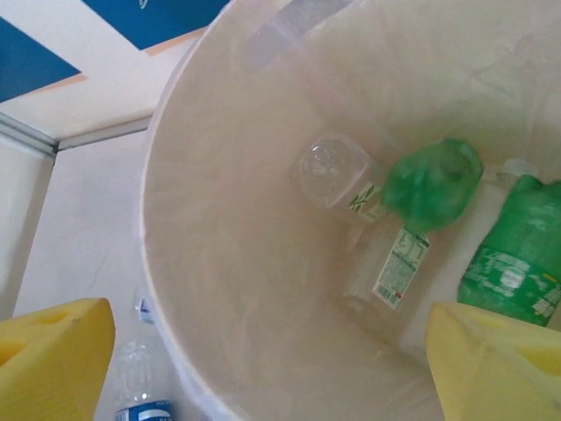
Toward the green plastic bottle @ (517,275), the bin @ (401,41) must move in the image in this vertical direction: down.
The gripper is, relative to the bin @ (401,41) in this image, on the left.
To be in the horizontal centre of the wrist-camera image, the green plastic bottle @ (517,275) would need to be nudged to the left.
